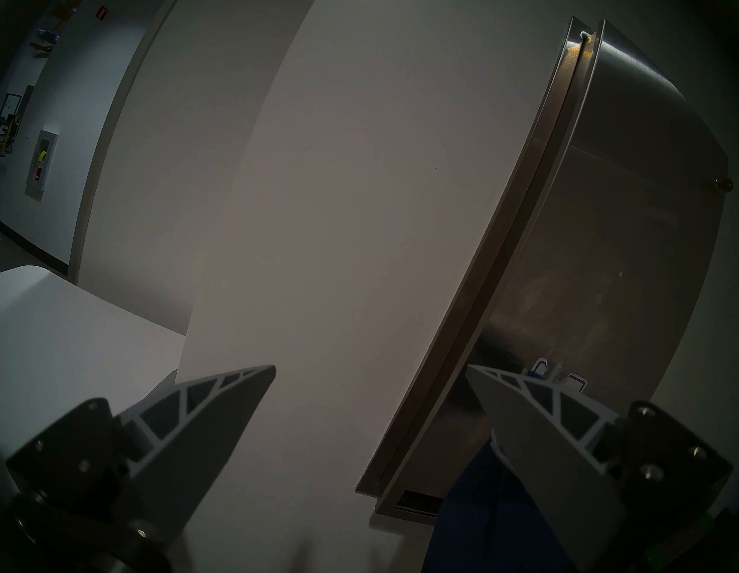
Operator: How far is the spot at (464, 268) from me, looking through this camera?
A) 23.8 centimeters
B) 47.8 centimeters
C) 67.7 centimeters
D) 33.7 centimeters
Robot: D
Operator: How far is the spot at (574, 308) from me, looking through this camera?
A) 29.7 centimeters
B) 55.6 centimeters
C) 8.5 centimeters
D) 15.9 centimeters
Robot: A
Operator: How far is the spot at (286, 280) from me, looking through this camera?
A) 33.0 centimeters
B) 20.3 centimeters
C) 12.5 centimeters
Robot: A
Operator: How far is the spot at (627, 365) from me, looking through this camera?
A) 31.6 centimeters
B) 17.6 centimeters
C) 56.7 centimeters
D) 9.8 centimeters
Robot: A
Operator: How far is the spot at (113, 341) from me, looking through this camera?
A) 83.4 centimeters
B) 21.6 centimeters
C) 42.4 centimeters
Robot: C
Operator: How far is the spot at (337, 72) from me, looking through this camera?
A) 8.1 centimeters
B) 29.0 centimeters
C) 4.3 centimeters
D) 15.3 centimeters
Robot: B
